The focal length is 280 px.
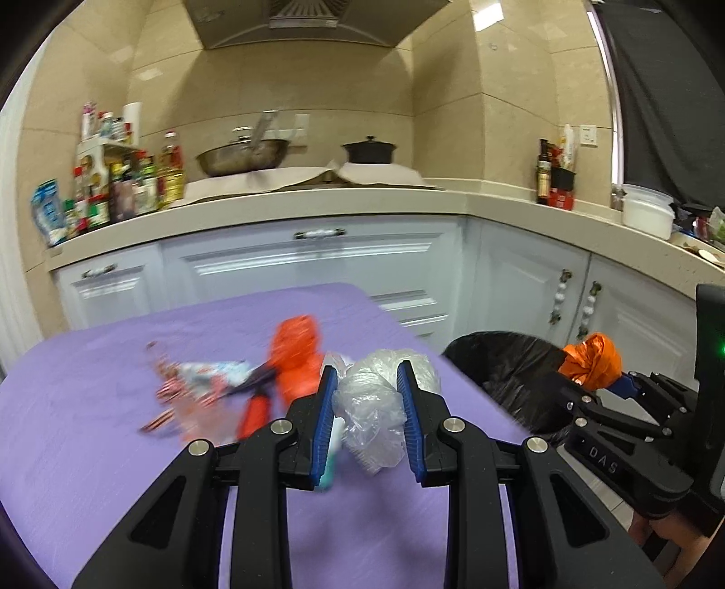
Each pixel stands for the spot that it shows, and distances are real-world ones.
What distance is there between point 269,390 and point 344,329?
0.466 ft

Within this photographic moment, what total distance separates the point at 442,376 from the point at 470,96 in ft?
3.082

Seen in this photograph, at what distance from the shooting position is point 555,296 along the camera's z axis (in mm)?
454

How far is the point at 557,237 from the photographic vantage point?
0.438 m

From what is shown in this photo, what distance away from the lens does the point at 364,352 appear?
31.3cm

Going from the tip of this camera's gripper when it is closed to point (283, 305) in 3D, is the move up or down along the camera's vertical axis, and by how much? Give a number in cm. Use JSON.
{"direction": "up", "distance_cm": 3.4}

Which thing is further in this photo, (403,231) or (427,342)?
(427,342)

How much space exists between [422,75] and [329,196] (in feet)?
2.982

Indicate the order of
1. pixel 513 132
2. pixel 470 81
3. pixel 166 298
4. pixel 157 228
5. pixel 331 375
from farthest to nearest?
pixel 513 132, pixel 470 81, pixel 166 298, pixel 157 228, pixel 331 375

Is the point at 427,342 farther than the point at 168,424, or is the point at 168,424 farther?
the point at 427,342

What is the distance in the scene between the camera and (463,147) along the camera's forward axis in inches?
32.47

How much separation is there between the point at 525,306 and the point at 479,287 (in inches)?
7.17

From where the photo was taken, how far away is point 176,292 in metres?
0.565

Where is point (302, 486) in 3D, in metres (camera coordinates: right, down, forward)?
(-0.017, 0.050, 0.063)

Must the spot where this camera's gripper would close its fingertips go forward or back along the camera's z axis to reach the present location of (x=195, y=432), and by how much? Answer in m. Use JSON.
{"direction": "forward", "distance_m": 0.024}

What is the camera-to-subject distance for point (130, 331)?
337 millimetres

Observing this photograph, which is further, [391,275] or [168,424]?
[391,275]

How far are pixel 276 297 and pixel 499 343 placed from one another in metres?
0.425

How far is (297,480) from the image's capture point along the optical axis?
0.203 ft

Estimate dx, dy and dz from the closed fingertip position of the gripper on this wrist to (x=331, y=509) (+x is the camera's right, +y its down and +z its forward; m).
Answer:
(-0.023, 0.101, 0.016)

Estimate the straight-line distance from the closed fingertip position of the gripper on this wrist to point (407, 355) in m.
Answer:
0.030

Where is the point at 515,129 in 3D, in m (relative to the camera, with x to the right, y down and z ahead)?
(0.523, -0.616, 0.731)

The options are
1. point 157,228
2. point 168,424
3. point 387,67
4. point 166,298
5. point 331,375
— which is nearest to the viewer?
point 331,375

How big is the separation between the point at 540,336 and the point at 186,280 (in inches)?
32.79

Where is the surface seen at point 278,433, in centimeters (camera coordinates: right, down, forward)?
(-2.6, 3.8, 7.3)

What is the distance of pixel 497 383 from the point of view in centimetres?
49.6

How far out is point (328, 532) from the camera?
13.0cm
